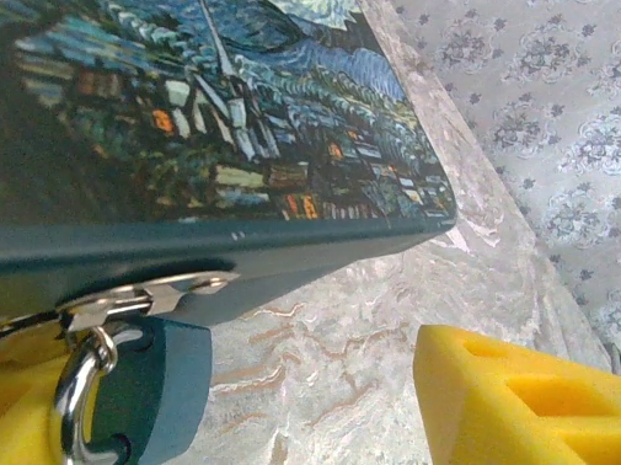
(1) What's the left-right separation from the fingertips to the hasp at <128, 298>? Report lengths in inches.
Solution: left by 0.7
